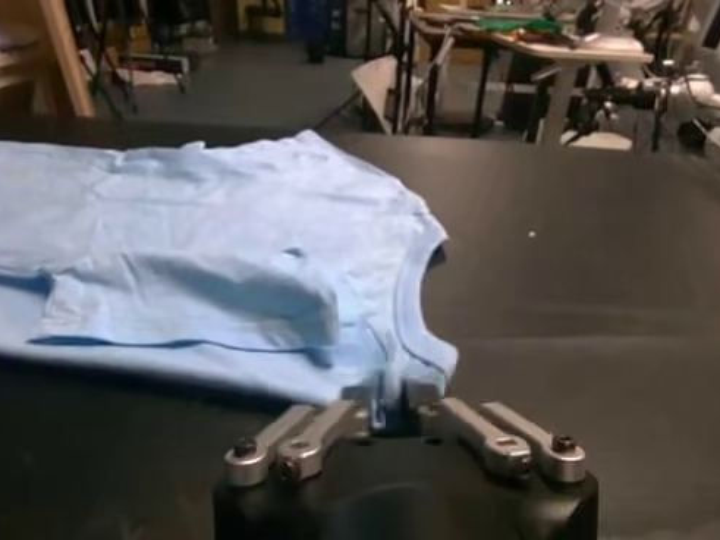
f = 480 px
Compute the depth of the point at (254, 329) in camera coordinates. Approx. 0.264 m.
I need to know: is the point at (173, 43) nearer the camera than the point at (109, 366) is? No.
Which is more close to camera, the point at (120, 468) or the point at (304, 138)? The point at (120, 468).
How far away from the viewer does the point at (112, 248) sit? Approx. 0.340 m.
